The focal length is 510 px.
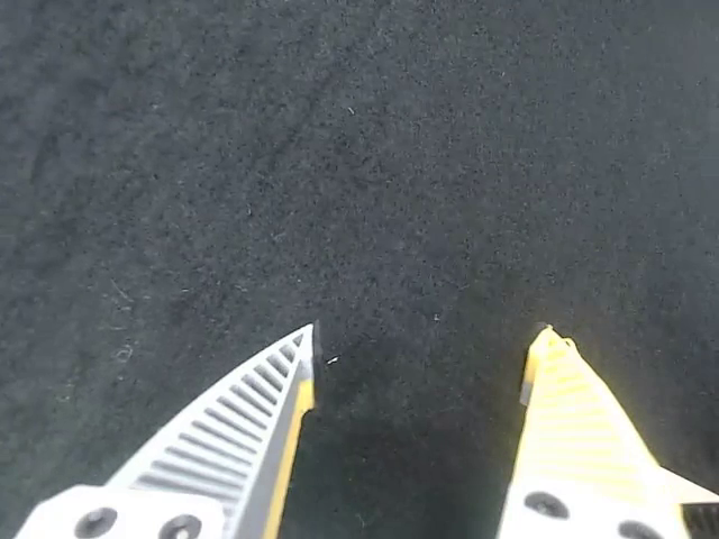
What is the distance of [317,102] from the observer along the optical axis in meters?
0.19

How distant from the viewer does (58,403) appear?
143 mm

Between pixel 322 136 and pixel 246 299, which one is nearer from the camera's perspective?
pixel 246 299

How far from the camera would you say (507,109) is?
21.7 centimetres

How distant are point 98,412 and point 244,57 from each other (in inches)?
5.08

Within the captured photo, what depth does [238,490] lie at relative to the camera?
0.08 meters

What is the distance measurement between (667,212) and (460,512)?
16.1 cm

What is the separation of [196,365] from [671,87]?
254 mm

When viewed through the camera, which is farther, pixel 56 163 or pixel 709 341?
pixel 709 341

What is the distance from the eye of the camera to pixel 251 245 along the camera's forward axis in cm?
17.1

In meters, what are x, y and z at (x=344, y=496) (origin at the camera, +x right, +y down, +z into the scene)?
(-0.001, 0.073, 0.159)

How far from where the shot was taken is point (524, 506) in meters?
0.07

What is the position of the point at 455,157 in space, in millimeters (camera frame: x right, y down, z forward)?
(43, -42, 204)

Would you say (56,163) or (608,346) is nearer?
(56,163)

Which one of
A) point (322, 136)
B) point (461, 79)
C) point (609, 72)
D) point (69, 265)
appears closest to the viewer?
point (69, 265)

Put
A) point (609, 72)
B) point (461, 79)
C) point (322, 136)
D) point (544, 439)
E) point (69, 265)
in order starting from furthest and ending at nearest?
point (609, 72), point (461, 79), point (322, 136), point (69, 265), point (544, 439)

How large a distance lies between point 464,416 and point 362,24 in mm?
156

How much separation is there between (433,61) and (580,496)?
0.18 meters

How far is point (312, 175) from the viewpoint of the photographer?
18.4 cm

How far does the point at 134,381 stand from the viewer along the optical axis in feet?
0.49

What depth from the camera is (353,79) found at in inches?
7.84

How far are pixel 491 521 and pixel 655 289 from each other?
12.0cm

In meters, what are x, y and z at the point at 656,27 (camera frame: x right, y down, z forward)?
(0.157, -0.120, 0.259)
